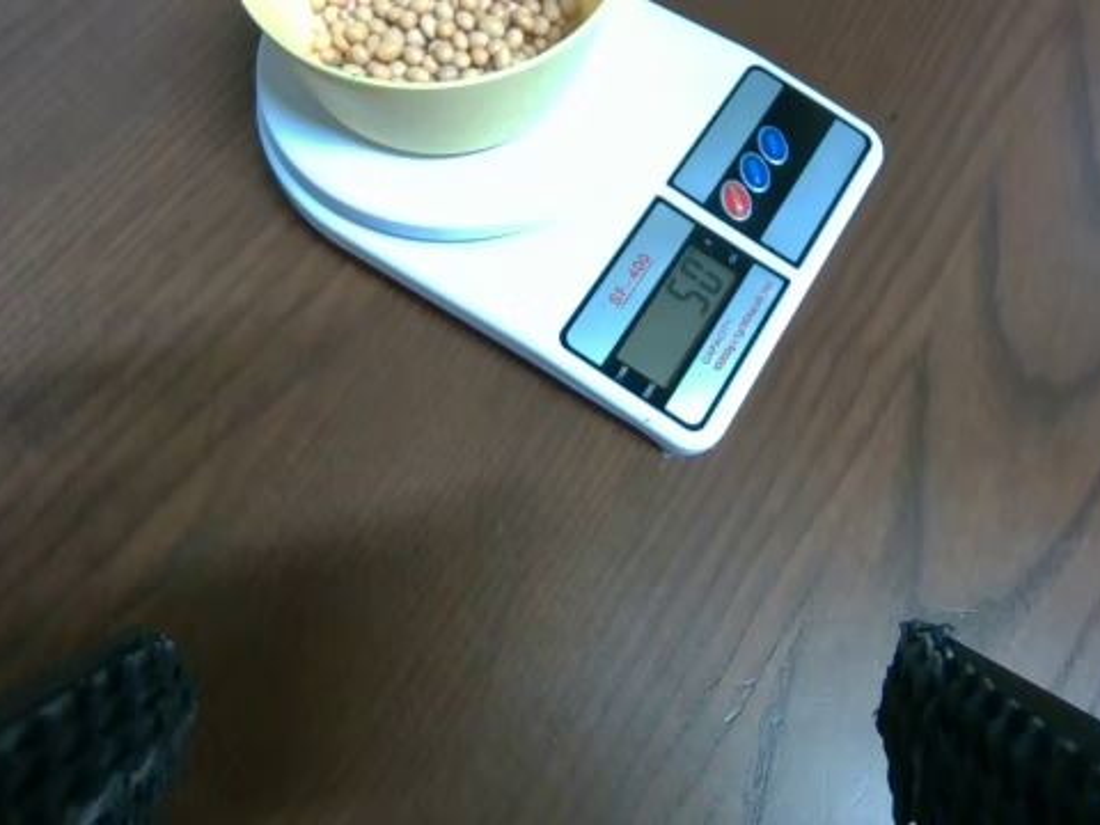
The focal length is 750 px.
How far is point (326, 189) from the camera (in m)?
0.246
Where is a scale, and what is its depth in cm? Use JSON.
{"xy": [622, 239], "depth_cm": 25.4}
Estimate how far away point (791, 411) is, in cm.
25.7
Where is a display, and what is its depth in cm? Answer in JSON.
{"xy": [688, 301], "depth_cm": 25.1}
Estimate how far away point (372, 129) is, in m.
0.231
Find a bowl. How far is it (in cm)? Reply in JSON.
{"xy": [429, 118], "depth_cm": 21.6}
